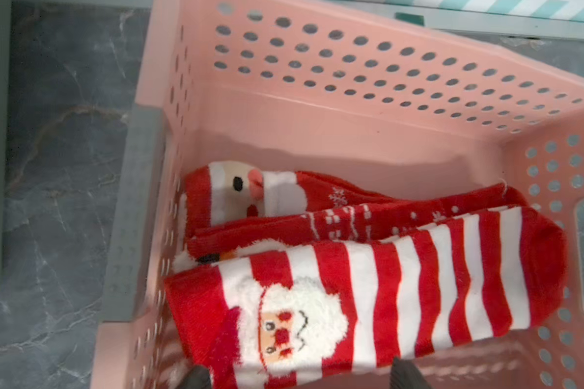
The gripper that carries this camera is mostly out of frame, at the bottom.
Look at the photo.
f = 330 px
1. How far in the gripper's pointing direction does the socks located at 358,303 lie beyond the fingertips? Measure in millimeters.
Looks like 71 mm.
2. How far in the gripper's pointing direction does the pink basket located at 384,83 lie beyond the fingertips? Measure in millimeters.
Looks like 167 mm.
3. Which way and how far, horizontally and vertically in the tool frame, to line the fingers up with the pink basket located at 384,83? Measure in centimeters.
Go 5.7 cm right and 5.5 cm up.
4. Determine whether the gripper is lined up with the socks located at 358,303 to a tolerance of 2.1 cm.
No.
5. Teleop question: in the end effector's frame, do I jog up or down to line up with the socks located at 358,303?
The gripper should go down.
